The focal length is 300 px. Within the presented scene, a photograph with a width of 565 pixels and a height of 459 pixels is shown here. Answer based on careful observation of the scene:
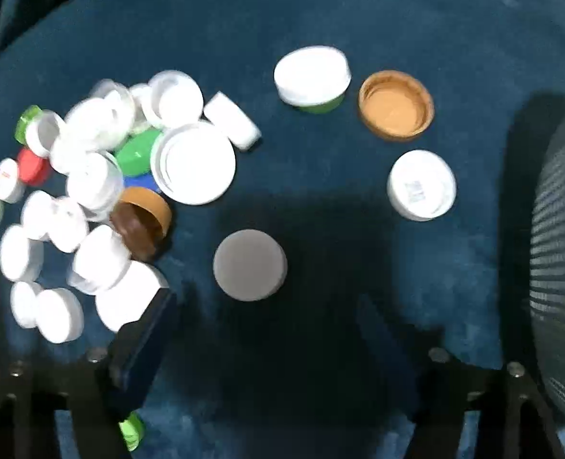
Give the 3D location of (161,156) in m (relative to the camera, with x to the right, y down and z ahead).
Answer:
(-0.059, -0.036, 0.132)

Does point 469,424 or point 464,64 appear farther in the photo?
point 464,64

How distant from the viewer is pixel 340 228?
0.138 meters

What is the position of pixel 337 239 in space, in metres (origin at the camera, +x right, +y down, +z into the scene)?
(0.026, 0.005, 0.137)

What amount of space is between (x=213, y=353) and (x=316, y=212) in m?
0.085

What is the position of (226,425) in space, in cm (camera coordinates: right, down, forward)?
(-2.7, 10.1, 12.5)

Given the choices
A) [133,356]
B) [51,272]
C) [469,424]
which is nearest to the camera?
[133,356]

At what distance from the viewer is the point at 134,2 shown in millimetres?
172

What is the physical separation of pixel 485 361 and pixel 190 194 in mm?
180

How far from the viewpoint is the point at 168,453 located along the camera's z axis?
123 mm

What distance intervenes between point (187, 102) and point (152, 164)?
0.041 meters

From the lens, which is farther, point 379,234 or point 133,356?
point 379,234

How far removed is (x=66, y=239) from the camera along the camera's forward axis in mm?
130

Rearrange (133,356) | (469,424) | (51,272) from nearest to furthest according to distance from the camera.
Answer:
(133,356) → (469,424) → (51,272)

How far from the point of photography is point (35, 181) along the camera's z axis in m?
0.148

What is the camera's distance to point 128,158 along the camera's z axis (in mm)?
133

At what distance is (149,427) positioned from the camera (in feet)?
0.412

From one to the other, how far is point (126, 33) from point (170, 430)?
0.895ft

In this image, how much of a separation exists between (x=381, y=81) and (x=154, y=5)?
188mm

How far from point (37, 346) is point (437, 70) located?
32.0cm

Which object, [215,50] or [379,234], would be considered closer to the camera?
[379,234]

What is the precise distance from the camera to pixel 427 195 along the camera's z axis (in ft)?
0.421

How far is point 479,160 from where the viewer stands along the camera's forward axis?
141mm
